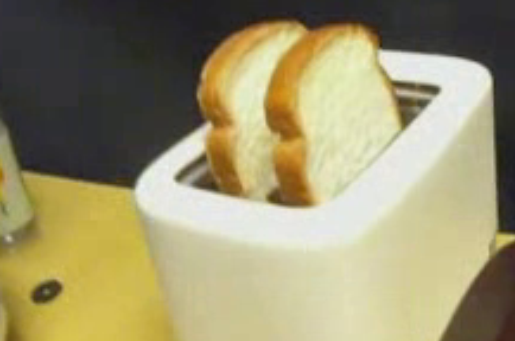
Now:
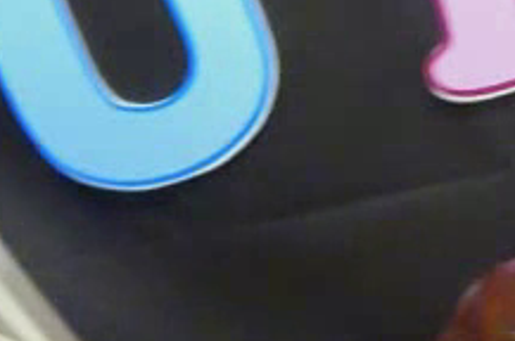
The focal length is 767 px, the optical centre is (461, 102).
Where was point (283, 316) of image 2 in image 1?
[135, 15]
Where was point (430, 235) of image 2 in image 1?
out of view
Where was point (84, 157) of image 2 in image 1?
out of view
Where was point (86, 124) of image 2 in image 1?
out of view
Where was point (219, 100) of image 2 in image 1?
out of view
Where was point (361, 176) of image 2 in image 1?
out of view
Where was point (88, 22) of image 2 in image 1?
out of view
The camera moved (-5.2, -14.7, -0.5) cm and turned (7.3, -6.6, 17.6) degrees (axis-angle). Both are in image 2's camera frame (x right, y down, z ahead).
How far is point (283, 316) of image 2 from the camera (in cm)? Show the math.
In image 1: (135, 15)
Lens distortion: too large to triangulate
Depth ≈ 66.0 cm
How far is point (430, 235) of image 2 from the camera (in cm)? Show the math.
In image 1: out of view, so can't triangulate
Depth ≈ 61.9 cm
